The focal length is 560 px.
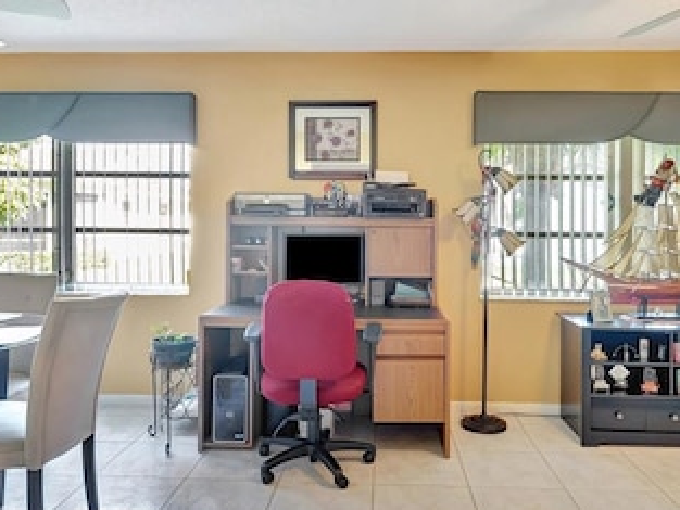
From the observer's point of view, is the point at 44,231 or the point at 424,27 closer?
the point at 424,27

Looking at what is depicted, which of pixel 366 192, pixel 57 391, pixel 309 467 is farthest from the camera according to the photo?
pixel 366 192

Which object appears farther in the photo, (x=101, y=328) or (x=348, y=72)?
(x=348, y=72)

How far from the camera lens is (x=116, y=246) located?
163 inches

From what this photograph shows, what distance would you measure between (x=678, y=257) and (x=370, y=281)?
1.96 meters

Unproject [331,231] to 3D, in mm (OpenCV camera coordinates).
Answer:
(-45, -164, 3640)

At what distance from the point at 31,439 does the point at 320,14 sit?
8.17 ft

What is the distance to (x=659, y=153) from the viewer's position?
370cm

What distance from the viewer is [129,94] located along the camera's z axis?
12.8 feet

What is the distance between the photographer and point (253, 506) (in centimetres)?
259

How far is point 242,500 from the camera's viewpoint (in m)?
2.66

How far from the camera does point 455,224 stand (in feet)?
12.5

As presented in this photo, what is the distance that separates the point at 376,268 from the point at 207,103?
168 cm

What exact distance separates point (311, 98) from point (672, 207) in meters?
2.47

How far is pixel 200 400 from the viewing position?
10.7 feet

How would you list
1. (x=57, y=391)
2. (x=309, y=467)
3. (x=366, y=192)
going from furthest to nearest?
1. (x=366, y=192)
2. (x=309, y=467)
3. (x=57, y=391)

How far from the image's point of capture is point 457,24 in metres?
3.21

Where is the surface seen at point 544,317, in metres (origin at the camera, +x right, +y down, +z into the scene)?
(1.42, 0.43, 3.80)

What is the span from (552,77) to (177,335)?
9.94 feet

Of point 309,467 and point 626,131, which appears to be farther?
point 626,131

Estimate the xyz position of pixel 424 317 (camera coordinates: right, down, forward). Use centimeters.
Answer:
(50, 36, 322)

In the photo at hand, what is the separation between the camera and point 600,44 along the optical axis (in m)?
3.49

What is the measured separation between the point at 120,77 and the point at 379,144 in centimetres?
189
